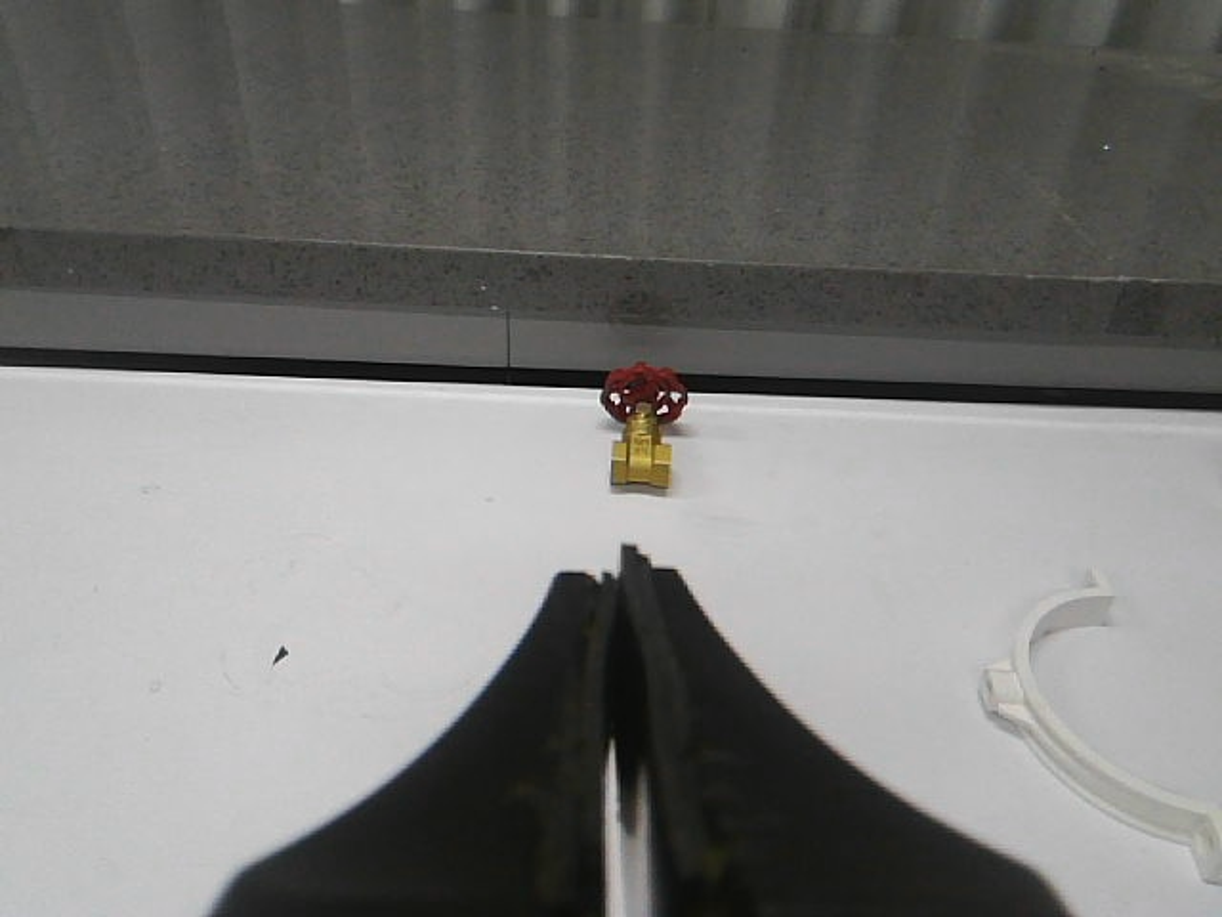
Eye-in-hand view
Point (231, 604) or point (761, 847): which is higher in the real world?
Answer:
Point (761, 847).
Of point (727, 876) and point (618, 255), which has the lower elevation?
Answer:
Point (618, 255).
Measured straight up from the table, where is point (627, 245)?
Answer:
~9.7cm.
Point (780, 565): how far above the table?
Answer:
~0.0cm.
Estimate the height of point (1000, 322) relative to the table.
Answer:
~6.5cm.
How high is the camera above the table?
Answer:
~33.9cm.
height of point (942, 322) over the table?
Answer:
~6.4cm.
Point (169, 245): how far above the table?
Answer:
~9.0cm.
